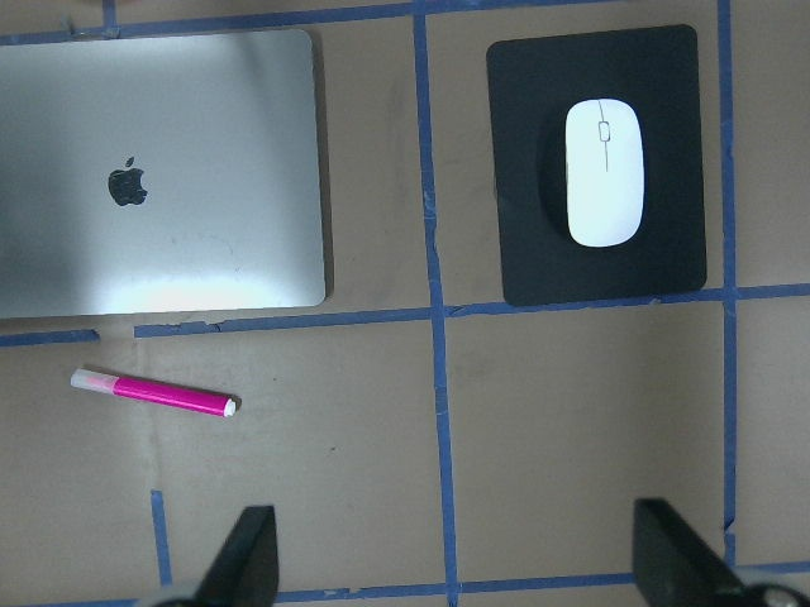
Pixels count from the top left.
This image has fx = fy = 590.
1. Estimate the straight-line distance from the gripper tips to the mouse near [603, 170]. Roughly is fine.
0.35 meters
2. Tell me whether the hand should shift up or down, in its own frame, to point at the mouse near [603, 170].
up
